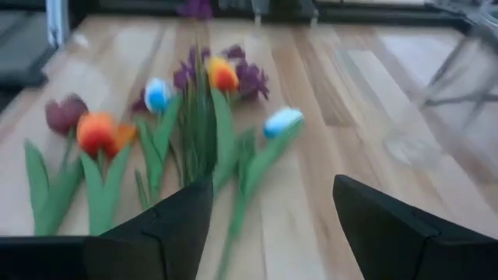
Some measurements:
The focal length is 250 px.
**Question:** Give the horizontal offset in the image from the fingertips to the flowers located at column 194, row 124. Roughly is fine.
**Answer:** left 7cm

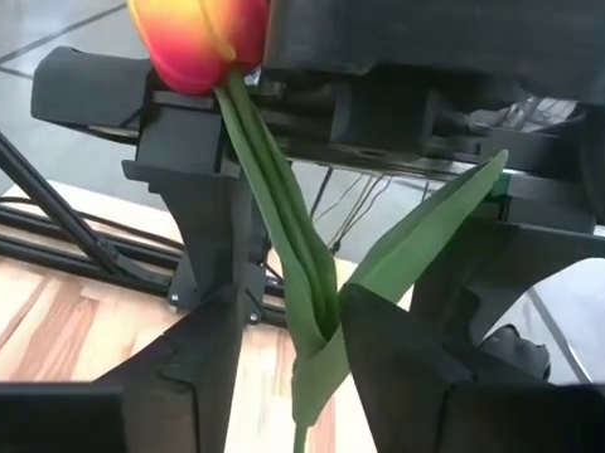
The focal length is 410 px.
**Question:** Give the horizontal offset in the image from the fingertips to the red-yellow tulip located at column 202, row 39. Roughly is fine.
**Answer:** left 2cm

